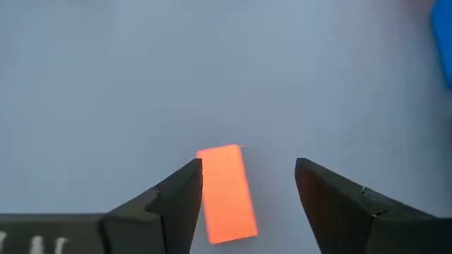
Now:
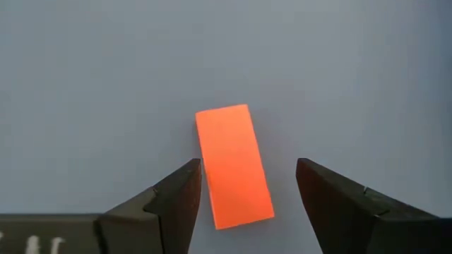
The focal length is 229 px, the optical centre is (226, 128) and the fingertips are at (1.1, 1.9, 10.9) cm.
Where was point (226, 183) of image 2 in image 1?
[218, 207]
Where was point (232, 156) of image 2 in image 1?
[223, 186]
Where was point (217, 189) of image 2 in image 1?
[211, 213]
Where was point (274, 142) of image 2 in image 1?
[261, 176]
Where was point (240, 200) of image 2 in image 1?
[228, 220]
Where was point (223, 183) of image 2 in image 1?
[217, 208]
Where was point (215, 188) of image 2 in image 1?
[209, 212]
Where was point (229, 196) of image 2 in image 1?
[219, 217]
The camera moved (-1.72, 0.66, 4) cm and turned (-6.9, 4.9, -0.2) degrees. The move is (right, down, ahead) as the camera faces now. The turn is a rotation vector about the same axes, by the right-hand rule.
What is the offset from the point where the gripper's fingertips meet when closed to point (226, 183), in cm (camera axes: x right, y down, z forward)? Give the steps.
Match in image 1: (218, 207)
Lens distortion: small
Without the rotation = (218, 207) rotated by (6.9, -4.9, 0.2) degrees = (199, 178)
Shift in x = 199 − 226 = -27 px
Pixels from centre = 199 − 226 = -27 px
Depth = (focal length × move right − pixels from centre × move ahead) ÷ shift = (229 × (-1.72) − (-27) × 4) ÷ (-27) = (-393.88 − (-108)) ÷ (-27) = -285.88 ÷ (-27) = 10.6 cm
Right of the camera = (x − centre x) × depth ÷ focal length = (226 − 226) × 10.6 ÷ 229 = 0.0 cm
Down from the camera = (y − centre y) × depth ÷ focal length = (183 − 128) × 10.6 ÷ 229 = 2.5 cm
From the fingertips = (right, down, depth) − fingertips = (0.0, 2.5, 10.6) − (1.1, 1.9, 10.9) = (-1.1, 0.6, -0.3) cm
Would closing now pinch that exact spot? yes
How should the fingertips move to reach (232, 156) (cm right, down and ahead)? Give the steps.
Match in image 1: (223, 186)
Lens distortion: small
Without the rotation = (223, 186) rotated by (6.9, -4.9, 0.2) degrees = (203, 158)
Shift in x = 203 − 232 = -29 px
Pixels from centre = 203 − 226 = -23 px
Depth = (focal length × move right − pixels from centre × move ahead) ÷ shift = (229 × (-1.72) − (-23) × 4) ÷ (-29) = (-393.88 − (-92)) ÷ (-29) = -301.88 ÷ (-29) = 10.4 cm
Right of the camera = (x − centre x) × depth ÷ focal length = (232 − 226) × 10.4 ÷ 229 = 0.3 cm
Down from the camera = (y − centre y) × depth ÷ focal length = (156 − 128) × 10.4 ÷ 229 = 1.3 cm
From the fingertips = (right, down, depth) − fingertips = (0.3, 1.3, 10.4) − (1.1, 1.9, 10.9) = (-0.8, -0.6, -0.5) cm
Would closing now pinch that exact spot? yes
